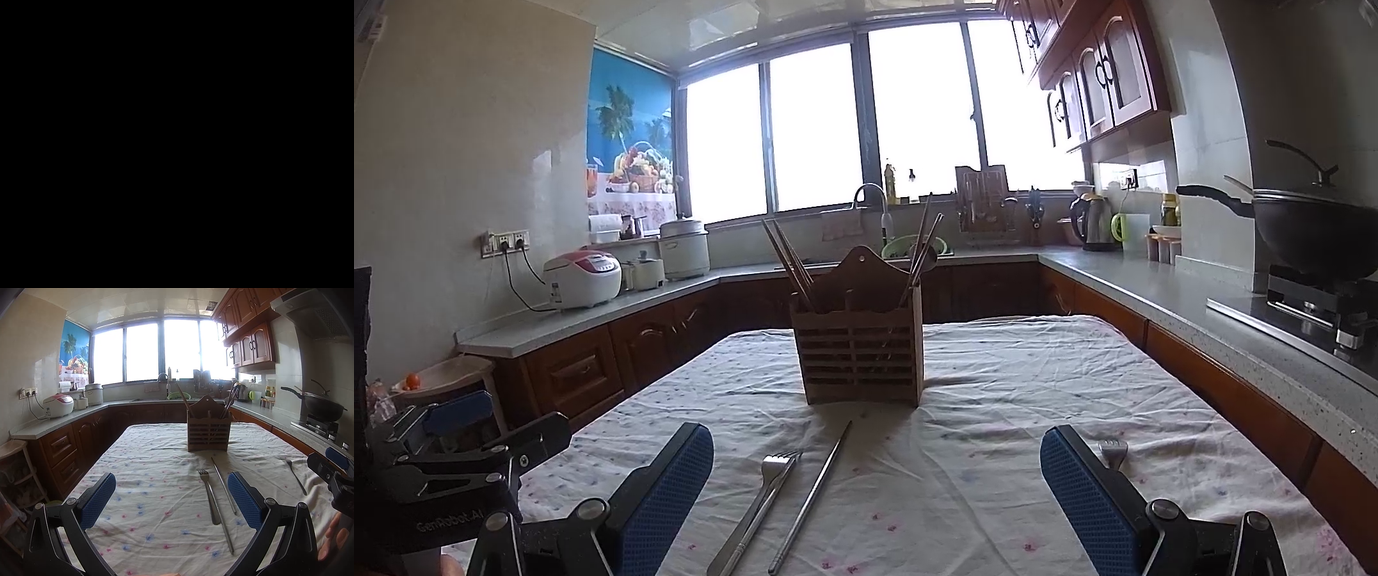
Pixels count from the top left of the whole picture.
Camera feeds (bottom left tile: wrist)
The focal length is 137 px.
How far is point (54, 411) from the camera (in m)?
0.92
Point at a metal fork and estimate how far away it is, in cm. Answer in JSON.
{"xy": [210, 495], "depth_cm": 25.8}
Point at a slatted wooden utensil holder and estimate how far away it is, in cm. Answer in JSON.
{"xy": [208, 430], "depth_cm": 43.3}
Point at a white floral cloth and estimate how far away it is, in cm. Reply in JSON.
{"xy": [155, 487], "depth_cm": 29.1}
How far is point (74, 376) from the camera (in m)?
1.63
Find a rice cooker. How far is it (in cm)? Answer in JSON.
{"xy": [58, 405], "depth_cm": 90.8}
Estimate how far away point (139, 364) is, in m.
2.10
